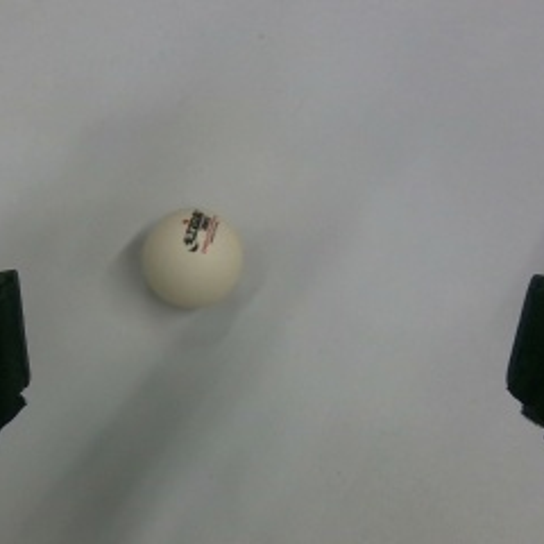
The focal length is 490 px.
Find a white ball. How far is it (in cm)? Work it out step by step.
Pixel: (193, 245)
Opposite edges: (143, 258), (241, 258)
Apparent span = 241 - 143 = 98 px
Physical span: about 3.7 cm
Distance = focal length * physical span / apparent span = 490 * 3.7 / 98 = 18.5 cm
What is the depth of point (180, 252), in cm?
17.9
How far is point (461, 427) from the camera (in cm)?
21.0
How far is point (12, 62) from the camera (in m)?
0.237
